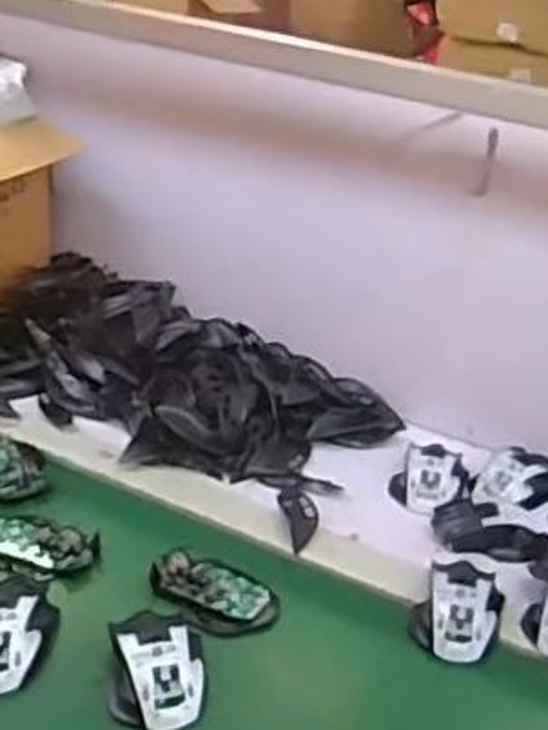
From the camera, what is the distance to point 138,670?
0.790 meters

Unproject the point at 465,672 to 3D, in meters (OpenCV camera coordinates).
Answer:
(0.159, 0.254, 0.841)

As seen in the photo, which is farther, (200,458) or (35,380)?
(35,380)

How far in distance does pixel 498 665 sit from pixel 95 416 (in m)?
0.539

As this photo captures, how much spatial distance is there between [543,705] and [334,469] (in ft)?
1.190

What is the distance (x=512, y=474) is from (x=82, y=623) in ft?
1.530

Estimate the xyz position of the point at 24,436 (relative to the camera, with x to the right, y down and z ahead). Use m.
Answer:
(-0.261, 0.075, 1.125)

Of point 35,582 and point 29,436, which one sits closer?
point 35,582

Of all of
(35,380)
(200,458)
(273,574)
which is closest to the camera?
(273,574)

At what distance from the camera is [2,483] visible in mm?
1043

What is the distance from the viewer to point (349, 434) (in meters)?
1.162

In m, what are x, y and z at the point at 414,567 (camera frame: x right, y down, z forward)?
(0.131, 0.186, 0.943)

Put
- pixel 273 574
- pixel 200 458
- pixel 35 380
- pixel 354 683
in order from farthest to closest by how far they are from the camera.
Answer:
pixel 35 380 → pixel 200 458 → pixel 273 574 → pixel 354 683

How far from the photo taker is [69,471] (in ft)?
3.472

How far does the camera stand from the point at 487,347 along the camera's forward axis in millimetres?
1177

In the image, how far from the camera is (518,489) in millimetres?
1054

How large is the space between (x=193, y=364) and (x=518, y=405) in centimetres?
38.1

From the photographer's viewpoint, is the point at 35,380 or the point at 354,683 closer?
the point at 354,683

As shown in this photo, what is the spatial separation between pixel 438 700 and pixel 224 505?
1.012 ft

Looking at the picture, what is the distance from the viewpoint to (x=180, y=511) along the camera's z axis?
1016 mm

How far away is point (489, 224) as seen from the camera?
110.1cm

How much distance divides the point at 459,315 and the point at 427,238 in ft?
0.316

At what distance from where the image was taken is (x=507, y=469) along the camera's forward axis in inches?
42.63
